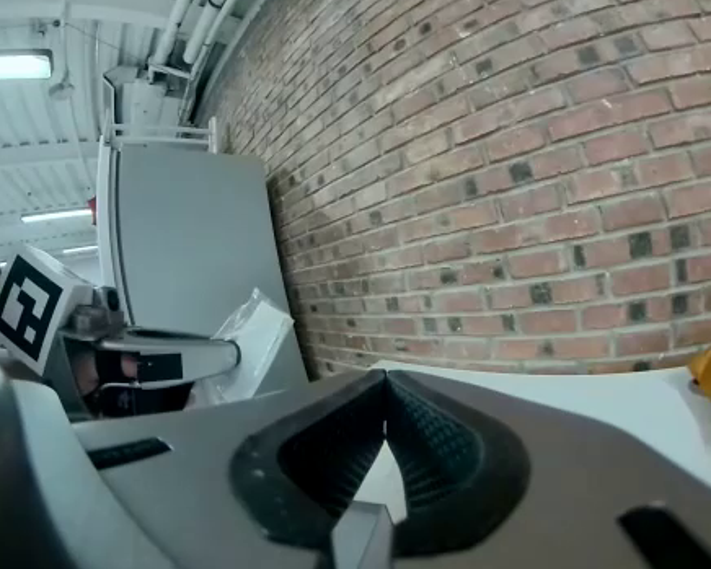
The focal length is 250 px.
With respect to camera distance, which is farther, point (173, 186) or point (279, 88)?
point (279, 88)

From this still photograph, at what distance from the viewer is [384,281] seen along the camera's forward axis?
655 mm

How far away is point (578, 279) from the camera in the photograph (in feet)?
1.119

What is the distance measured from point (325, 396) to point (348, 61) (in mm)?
841

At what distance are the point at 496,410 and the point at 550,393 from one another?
17.48 inches

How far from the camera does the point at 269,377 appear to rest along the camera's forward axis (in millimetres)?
825

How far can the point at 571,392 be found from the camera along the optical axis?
1.091 feet

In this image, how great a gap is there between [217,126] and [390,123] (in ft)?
3.958

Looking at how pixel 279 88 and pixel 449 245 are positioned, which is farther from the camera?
pixel 279 88

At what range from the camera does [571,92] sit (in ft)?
0.835

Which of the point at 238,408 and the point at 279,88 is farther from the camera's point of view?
the point at 279,88

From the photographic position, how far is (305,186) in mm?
802

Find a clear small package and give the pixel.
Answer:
(258, 326)

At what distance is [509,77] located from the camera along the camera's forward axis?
0.317 m

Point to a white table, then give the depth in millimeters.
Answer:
(592, 403), 282 millimeters

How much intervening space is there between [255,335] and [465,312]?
17.94 inches

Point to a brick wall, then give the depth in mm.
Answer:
(592, 136), 258 mm

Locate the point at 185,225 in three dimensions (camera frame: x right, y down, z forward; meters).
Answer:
(-0.514, -0.162, 0.659)

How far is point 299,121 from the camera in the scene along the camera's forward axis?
762 millimetres

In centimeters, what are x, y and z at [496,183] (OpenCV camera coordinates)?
(27.0, -19.1, 40.1)
